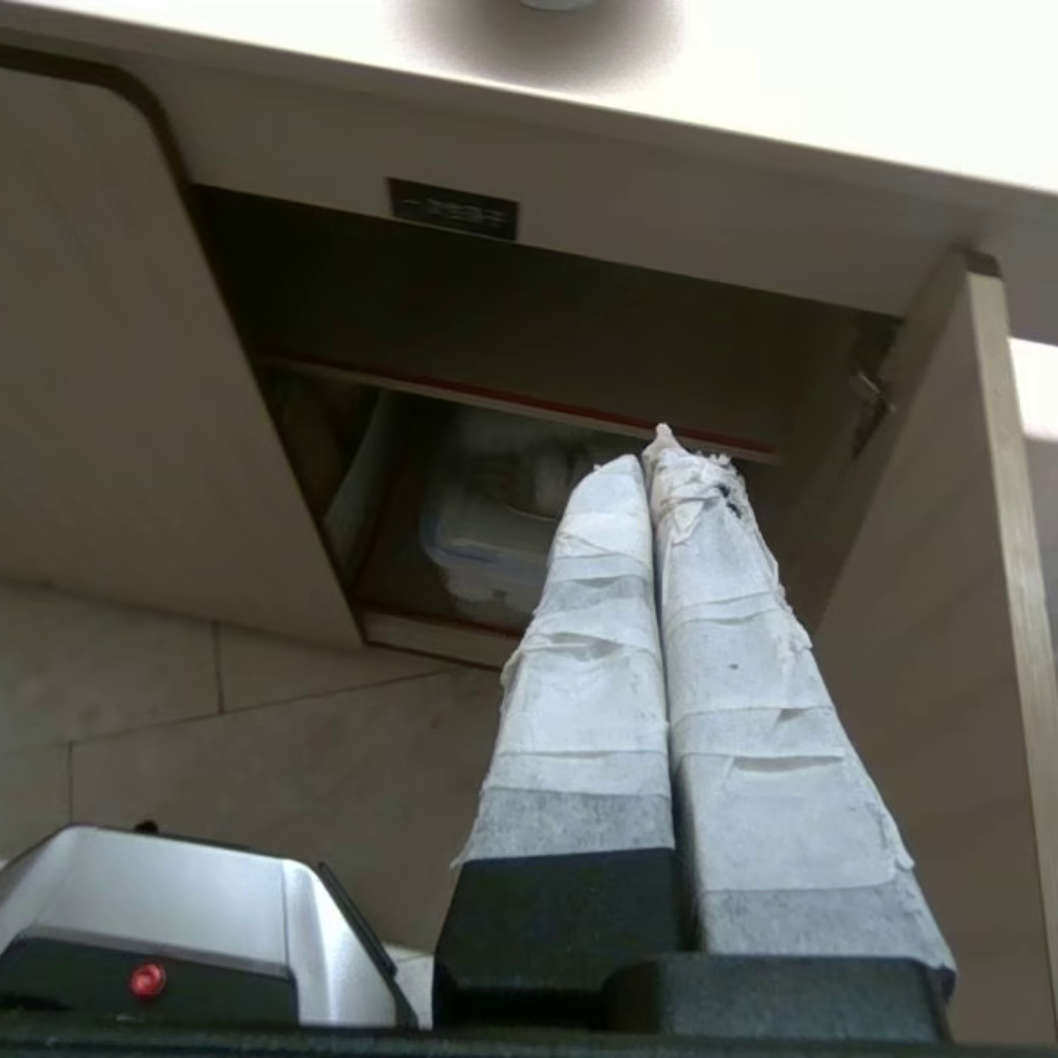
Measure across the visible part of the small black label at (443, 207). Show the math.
Physical span: about 6.7 cm
Endpoints: (389, 197), (516, 221)
Span in pixels = sqrt((516 - 389)^2 + (221 - 197)^2) = 129 px
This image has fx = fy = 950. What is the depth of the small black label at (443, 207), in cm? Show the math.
Distance = focal length * physical span / span in pixels = 950 * 6.7 / 129 = 49.3 cm
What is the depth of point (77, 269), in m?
0.56
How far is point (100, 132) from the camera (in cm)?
45.6
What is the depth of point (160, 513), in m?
0.91
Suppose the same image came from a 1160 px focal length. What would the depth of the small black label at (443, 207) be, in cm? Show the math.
Distance = focal length * physical span / span in pixels = 1160 * 6.7 / 129 = 60.2 cm
